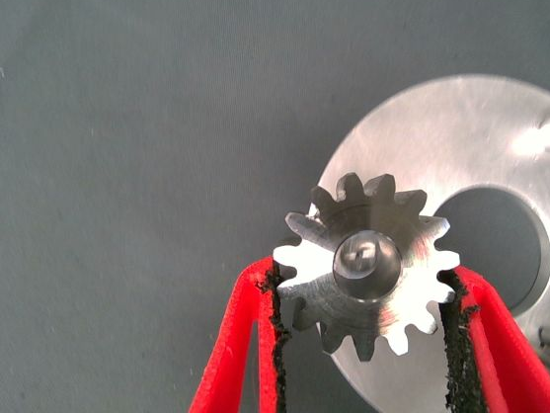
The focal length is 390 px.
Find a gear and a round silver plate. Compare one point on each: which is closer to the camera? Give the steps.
Gear: at (367, 262), depth ≈ 8.4 cm
Round silver plate: at (450, 135), depth ≈ 13.8 cm
Comparison: 8.4 < 13.8
Answer: gear
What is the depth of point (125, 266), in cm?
13.0
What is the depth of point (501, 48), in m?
0.151
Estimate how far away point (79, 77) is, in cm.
13.4
